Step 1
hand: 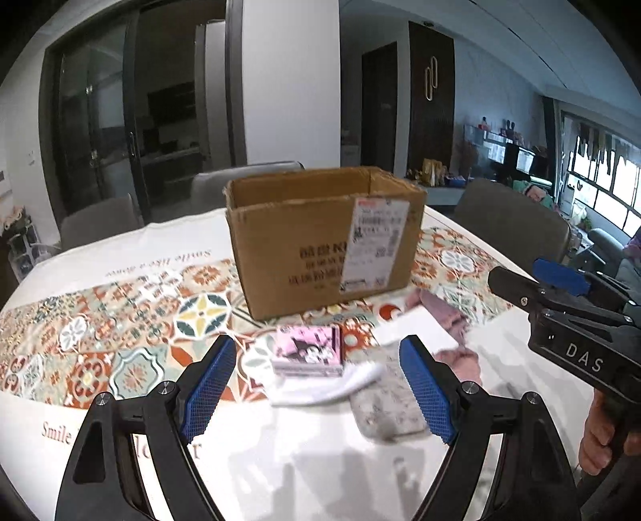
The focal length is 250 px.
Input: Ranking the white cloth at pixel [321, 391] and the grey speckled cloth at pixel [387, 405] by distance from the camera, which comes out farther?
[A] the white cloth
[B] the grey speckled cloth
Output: [A]
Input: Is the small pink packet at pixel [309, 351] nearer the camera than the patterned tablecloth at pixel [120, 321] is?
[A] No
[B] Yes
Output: [B]
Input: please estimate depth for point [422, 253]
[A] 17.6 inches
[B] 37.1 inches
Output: [A]
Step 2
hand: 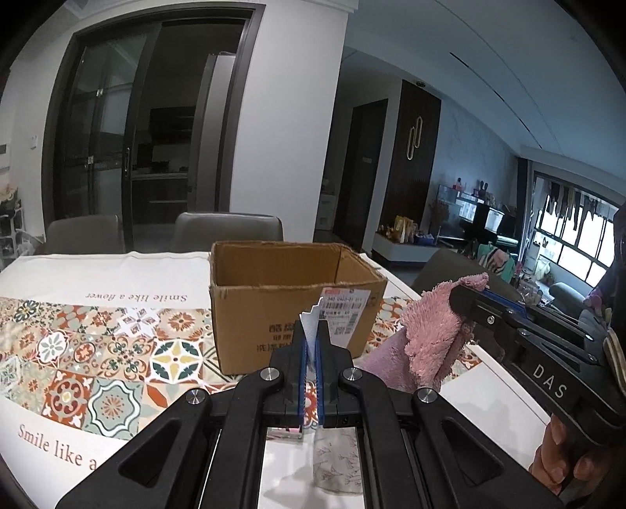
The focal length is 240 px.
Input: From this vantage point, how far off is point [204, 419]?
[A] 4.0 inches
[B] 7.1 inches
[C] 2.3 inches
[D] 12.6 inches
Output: [C]
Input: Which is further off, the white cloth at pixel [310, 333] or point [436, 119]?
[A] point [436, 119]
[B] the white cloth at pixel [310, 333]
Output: [A]
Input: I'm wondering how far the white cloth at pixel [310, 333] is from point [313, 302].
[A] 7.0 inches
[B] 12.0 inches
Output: [A]
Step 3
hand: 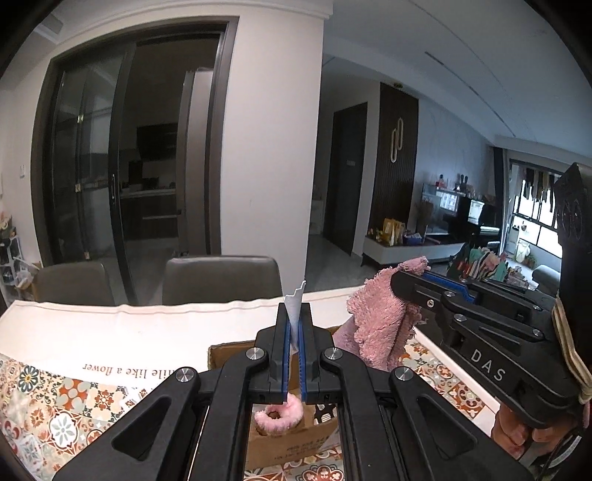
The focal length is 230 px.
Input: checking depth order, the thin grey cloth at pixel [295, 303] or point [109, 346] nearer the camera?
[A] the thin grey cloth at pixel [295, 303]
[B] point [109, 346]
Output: [A]
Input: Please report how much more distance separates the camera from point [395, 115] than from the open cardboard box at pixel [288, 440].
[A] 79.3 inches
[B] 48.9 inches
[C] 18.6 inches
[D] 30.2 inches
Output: [A]
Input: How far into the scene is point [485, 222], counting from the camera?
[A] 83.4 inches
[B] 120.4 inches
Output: [B]
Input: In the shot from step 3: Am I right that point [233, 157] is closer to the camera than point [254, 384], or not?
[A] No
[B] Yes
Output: [A]
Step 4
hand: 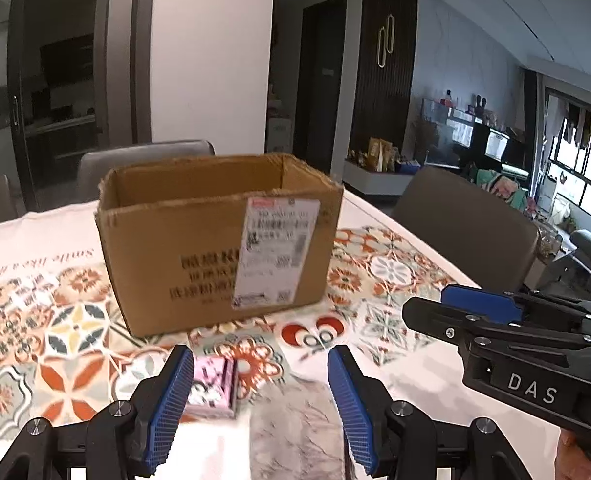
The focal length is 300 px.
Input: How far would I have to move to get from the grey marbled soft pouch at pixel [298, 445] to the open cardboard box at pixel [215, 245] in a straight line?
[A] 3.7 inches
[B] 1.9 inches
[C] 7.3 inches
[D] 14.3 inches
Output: [C]
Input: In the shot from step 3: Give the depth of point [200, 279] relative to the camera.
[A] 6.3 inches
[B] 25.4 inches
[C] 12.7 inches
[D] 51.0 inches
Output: [B]
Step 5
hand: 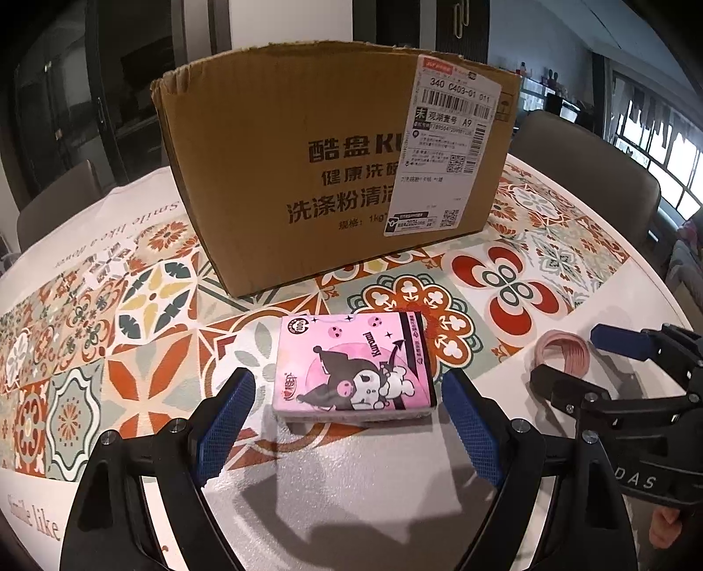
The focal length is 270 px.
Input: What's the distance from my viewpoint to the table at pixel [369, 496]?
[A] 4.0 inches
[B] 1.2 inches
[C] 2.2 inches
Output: [A]
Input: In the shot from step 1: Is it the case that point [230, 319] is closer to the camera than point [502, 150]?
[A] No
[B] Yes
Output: [B]
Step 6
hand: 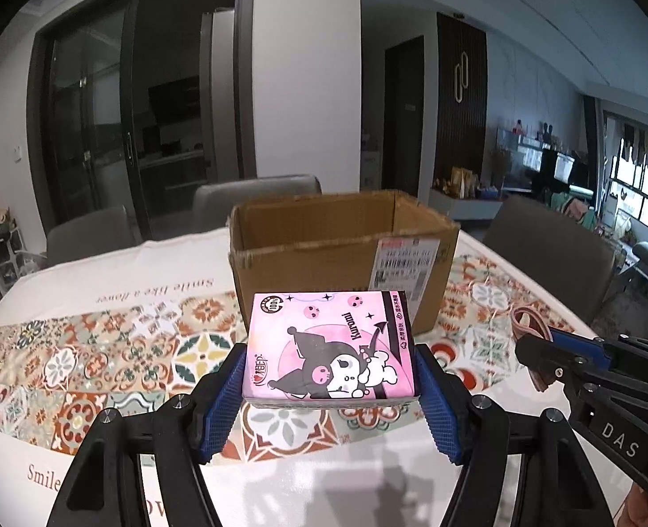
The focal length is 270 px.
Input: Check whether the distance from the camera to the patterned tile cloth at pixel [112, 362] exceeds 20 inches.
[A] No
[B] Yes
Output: [A]
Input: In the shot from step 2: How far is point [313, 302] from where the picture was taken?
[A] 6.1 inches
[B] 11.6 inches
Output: [B]
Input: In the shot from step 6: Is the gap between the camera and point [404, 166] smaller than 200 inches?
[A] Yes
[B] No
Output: [A]
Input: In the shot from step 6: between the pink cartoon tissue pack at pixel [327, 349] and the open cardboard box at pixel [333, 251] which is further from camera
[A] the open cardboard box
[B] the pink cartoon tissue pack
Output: [A]
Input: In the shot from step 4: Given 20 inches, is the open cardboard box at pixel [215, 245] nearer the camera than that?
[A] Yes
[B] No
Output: [A]
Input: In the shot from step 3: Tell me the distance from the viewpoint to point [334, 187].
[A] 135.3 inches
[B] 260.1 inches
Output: [A]
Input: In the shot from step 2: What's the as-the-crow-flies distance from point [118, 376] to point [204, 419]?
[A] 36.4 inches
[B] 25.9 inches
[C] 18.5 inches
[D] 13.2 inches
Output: [D]
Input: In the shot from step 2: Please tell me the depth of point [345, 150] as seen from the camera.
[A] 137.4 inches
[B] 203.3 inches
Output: [A]
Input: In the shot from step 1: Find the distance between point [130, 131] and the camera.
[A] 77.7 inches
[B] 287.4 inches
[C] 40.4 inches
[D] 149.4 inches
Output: [C]
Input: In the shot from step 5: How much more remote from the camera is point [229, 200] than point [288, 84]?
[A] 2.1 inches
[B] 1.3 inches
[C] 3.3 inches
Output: [B]
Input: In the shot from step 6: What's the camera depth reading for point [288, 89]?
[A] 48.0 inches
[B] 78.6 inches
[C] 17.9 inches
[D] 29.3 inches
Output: [A]
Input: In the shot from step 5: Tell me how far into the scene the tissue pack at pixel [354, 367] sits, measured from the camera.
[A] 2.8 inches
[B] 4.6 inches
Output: [B]
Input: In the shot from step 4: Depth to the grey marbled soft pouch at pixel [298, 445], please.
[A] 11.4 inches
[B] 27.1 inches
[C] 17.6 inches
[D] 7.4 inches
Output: [D]
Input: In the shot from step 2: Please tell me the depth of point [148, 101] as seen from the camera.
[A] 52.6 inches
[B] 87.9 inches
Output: [B]
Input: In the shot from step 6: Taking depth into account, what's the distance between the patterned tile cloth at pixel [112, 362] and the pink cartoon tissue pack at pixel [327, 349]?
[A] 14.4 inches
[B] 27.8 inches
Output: [A]
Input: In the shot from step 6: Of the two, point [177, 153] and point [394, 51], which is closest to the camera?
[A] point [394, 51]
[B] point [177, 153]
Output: [A]
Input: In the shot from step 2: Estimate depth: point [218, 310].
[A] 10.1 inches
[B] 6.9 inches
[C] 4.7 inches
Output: [A]
